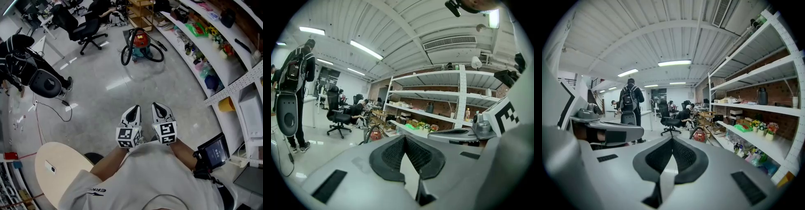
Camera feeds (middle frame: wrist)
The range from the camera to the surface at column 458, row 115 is 0.720 m.
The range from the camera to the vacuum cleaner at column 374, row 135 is 0.994 m.
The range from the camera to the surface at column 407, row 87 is 2.321 m.
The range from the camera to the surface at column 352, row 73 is 3.696 m.
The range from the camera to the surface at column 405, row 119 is 1.821 m.
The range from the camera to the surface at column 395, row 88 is 2.834 m.
